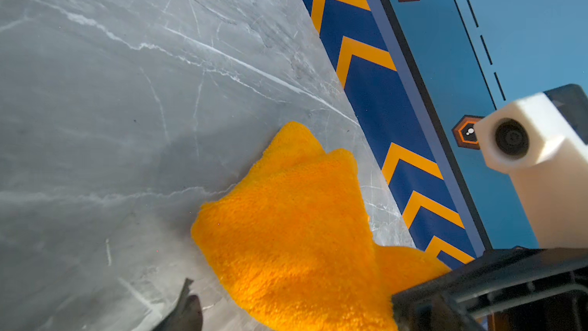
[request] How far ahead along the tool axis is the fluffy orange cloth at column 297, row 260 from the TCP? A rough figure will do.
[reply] roughly 36 millimeters
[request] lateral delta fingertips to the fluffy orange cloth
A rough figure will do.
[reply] 12 millimeters to the left
